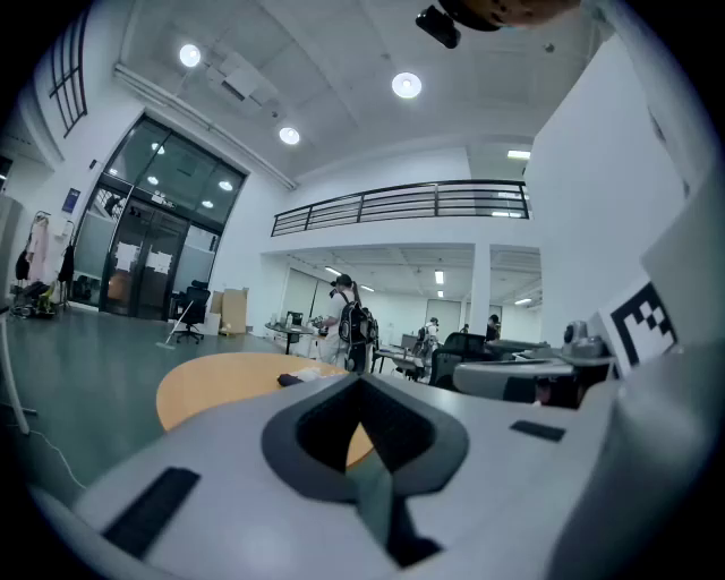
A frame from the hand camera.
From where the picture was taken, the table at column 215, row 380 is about fifty-four centimetres away.
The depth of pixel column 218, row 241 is three hundred forty-nine centimetres.
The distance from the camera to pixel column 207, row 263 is three hundred thirty-one centimetres.
